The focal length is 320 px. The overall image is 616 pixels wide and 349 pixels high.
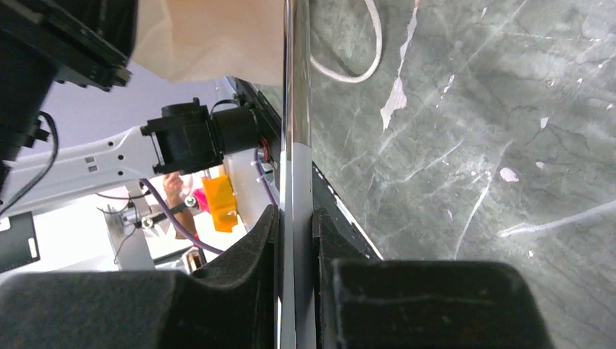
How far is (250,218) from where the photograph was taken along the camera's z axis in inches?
31.81

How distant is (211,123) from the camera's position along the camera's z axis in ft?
1.369

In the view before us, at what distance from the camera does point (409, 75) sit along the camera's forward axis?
182 mm

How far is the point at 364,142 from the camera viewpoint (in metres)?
0.244

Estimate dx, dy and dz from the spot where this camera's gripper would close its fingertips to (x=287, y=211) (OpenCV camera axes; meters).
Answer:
(-0.004, -0.004, -0.028)

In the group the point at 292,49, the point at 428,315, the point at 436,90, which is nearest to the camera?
the point at 428,315

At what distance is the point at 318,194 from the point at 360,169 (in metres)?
0.103

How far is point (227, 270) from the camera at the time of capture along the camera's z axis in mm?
76

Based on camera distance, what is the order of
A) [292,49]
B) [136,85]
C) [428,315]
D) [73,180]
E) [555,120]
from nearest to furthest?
[428,315], [555,120], [292,49], [73,180], [136,85]

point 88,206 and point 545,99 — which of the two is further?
point 88,206

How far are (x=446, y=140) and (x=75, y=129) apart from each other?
694 mm

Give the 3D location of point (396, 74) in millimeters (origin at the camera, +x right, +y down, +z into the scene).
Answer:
(50, -60, 191)

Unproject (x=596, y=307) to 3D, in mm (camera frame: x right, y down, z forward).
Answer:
(113, 54, 125)

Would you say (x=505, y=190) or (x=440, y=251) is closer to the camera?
(x=505, y=190)

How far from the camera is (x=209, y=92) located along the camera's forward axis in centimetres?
71.2

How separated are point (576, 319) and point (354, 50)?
0.633 ft

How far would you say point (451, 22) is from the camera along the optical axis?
14.8 cm

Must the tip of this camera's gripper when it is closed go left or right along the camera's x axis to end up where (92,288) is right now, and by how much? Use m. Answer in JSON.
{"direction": "left", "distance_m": 0.018}

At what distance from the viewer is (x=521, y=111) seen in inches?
5.12

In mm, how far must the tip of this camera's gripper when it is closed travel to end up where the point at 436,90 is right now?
96

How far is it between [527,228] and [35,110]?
0.824ft

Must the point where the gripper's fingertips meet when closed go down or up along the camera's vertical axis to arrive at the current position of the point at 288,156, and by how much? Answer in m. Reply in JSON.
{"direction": "up", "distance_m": 0.026}

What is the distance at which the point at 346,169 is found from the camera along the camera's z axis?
0.280 metres

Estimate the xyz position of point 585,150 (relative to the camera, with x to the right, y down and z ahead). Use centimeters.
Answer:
(9.9, -0.8, 11.3)

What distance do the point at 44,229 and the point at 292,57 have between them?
39.88 inches

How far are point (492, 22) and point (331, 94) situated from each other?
151mm

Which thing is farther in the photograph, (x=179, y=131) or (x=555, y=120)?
(x=179, y=131)
